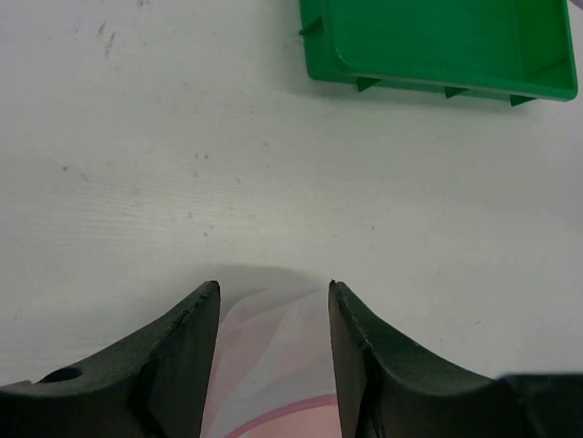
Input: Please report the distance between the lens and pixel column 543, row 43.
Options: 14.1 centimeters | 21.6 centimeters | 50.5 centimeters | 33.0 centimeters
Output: 50.5 centimeters
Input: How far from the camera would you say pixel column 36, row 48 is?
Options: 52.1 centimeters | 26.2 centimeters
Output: 26.2 centimeters
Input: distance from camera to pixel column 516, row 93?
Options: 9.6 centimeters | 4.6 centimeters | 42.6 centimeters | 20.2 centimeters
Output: 42.6 centimeters
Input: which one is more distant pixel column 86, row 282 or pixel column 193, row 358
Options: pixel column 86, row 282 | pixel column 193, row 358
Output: pixel column 86, row 282
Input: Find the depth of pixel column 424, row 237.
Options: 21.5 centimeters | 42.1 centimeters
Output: 42.1 centimeters
